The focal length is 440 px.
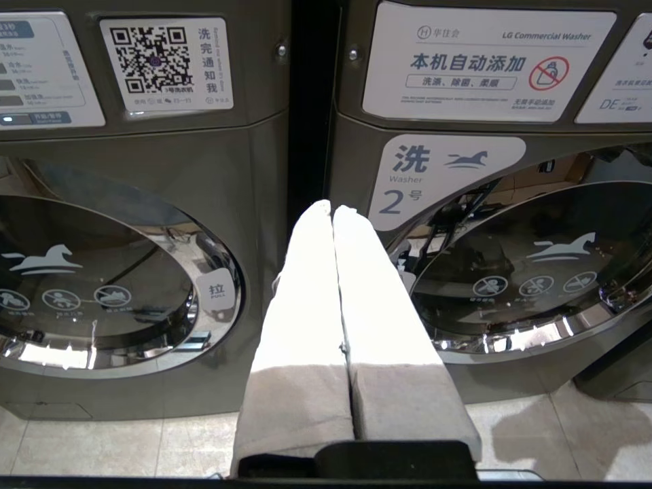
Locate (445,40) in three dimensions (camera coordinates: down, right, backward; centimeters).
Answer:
(-17.0, 9.8, -38.1)

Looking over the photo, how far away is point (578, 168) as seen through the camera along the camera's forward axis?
52.9 cm

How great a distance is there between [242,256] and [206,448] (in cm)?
66.3

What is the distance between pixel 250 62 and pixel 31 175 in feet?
0.872

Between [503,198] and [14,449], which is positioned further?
[14,449]

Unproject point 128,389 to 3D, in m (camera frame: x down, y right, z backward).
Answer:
(0.302, -0.413, -0.897)

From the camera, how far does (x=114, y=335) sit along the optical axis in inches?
28.83

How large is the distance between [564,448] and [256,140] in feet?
3.636

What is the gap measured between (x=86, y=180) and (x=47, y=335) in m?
0.387

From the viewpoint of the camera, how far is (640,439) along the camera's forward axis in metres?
1.156

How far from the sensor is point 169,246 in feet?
1.847

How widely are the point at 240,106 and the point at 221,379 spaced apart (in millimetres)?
660

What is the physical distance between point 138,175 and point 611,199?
0.575m

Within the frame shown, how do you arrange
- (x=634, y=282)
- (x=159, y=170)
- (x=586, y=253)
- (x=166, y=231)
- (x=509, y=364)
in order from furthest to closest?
(x=509, y=364)
(x=634, y=282)
(x=586, y=253)
(x=166, y=231)
(x=159, y=170)

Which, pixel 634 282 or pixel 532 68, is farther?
pixel 634 282

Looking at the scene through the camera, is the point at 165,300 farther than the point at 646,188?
Yes

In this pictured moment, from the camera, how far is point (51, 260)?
57.3cm

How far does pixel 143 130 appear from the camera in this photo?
1.364 ft

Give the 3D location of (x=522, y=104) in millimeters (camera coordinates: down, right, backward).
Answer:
(-132, 184, -437)

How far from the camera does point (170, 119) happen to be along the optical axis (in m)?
0.414

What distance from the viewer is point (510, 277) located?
70.4 cm

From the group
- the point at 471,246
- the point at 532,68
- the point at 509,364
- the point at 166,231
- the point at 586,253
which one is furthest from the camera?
the point at 509,364

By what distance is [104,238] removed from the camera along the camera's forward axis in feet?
1.814
